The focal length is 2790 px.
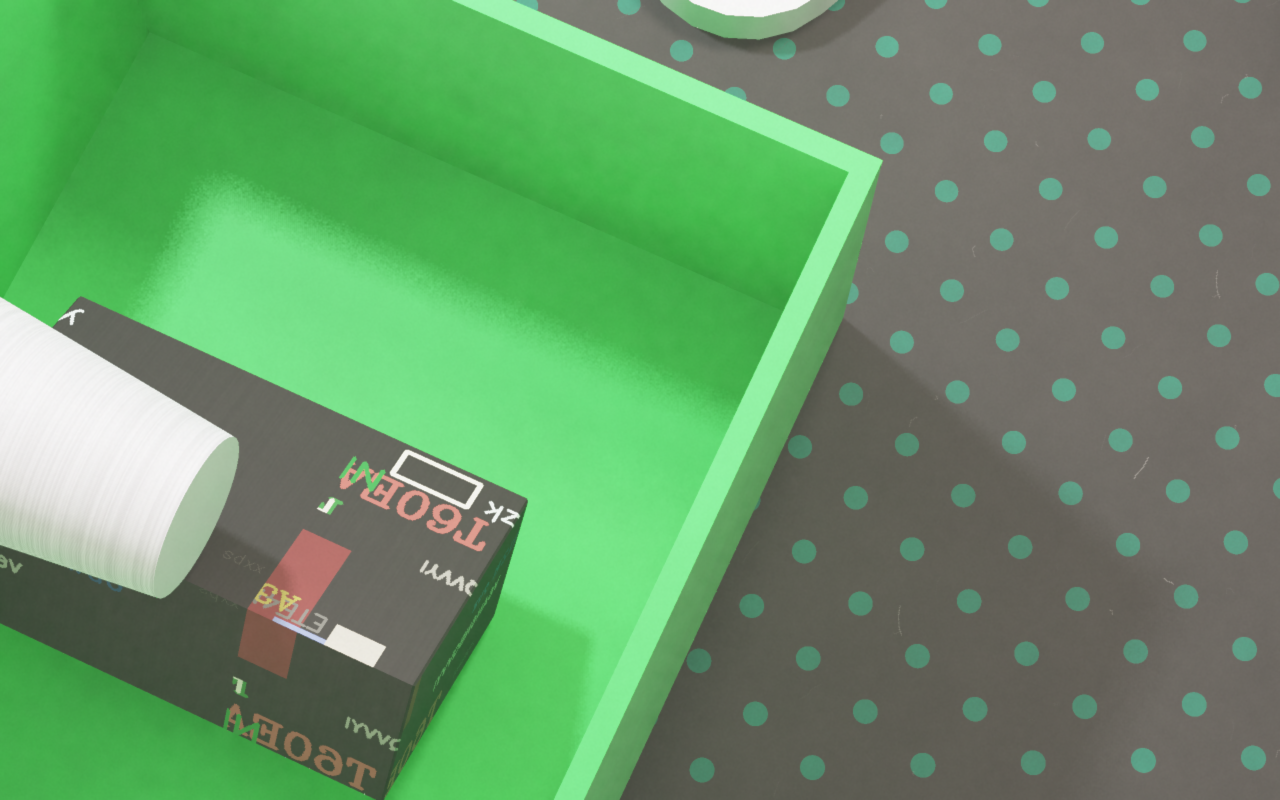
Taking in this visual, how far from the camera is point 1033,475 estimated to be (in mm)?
1042

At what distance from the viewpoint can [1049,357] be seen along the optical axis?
1.055 m

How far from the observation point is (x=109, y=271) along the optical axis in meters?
1.059

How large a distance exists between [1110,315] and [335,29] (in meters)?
0.312

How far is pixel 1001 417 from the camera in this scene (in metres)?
1.048

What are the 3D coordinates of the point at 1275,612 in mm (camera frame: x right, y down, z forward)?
(235, 78, 1029)

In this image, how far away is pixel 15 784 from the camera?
1.007m

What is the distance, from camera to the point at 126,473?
85.8 cm

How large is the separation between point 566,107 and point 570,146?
37 mm

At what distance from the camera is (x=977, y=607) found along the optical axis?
3.375ft

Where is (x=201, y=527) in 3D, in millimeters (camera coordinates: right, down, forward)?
(-141, 41, 896)

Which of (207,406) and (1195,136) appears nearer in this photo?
(207,406)

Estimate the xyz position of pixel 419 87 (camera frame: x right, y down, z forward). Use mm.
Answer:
(-79, -113, 1004)

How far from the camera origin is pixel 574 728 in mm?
1013

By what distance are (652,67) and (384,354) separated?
0.657 ft

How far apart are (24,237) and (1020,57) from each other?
38.9cm

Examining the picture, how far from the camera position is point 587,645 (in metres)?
1.021

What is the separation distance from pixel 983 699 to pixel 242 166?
0.346 m

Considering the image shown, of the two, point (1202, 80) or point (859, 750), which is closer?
point (859, 750)

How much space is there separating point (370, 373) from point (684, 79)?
0.209 m
